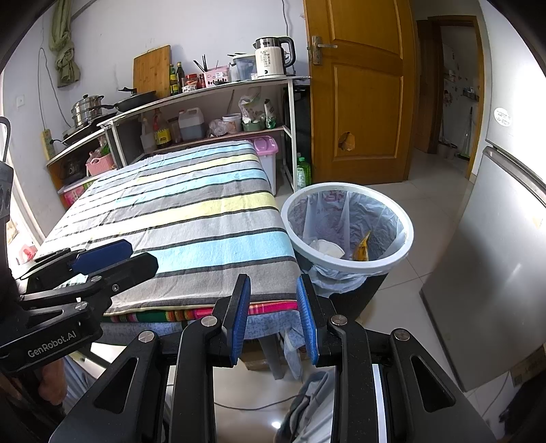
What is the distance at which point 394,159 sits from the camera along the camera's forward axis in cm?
127.4

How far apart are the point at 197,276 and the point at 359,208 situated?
37.9cm

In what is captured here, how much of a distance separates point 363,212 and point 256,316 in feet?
1.20

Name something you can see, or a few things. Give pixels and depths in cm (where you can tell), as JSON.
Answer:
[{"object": "thin plastic bag", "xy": [382, 218], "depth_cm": 40.4}, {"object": "striped cloth", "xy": [191, 218], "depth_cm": 29.9}, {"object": "yellow wrapper", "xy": [362, 249], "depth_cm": 41.7}, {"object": "fridge", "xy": [495, 256]}, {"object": "shelf", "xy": [218, 89], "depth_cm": 86.8}, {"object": "wooden door", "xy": [358, 92], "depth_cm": 96.7}]

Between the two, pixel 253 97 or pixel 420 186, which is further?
pixel 420 186

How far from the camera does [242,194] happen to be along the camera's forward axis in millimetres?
345

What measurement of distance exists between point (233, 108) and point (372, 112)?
3.053 ft

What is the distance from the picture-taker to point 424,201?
3.957 ft

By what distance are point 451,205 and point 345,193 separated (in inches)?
55.61

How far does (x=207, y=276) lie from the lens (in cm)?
20.9

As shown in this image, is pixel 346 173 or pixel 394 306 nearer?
pixel 394 306

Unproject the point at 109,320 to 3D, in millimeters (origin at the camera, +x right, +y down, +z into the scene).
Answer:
(-179, 102, 164)

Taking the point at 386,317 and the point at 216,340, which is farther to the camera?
the point at 386,317

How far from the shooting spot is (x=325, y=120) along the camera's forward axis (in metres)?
1.07

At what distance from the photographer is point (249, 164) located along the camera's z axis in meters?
0.45

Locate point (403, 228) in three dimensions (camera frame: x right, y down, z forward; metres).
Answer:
(0.241, -0.001, 0.329)

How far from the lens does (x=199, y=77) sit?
1.07 meters

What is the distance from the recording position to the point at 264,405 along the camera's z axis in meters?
0.45
